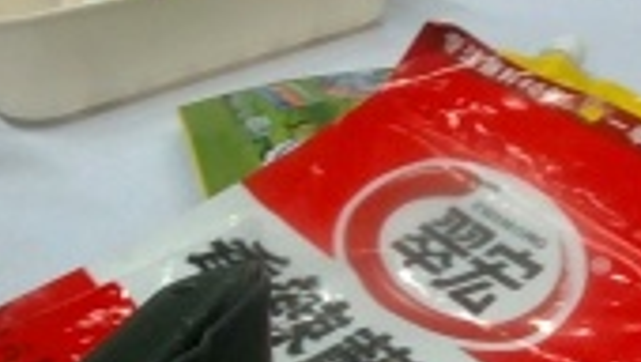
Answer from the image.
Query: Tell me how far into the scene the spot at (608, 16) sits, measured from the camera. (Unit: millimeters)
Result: Maybe 488 mm.
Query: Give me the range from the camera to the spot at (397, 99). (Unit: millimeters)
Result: Roughly 301 mm.
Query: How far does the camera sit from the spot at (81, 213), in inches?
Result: I'd say 13.1 in.
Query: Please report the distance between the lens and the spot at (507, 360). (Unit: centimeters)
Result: 21.5 cm or so.
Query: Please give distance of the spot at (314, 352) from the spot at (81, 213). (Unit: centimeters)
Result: Around 14.1 cm, point to point.
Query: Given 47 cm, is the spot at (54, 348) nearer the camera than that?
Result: Yep
